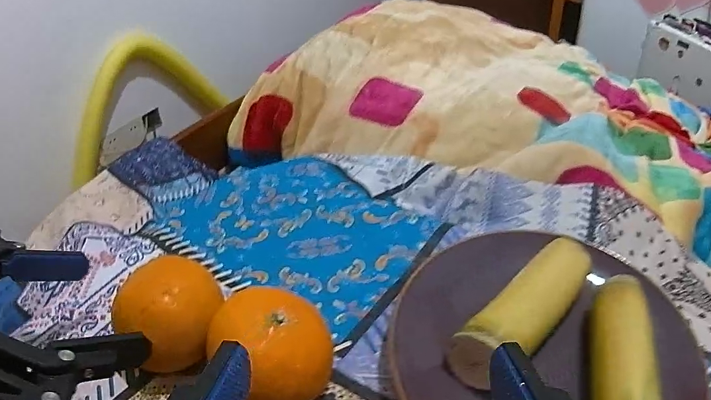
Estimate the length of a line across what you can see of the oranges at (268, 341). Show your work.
Physical span ~ 6.3 cm
Edge pixels: (232, 294), (313, 399)
Span in the image = sqrt((313 - 232)**2 + (399 - 294)**2) = 133 px
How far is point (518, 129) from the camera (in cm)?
48.7
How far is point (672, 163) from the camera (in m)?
0.454
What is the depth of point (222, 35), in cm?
125.8
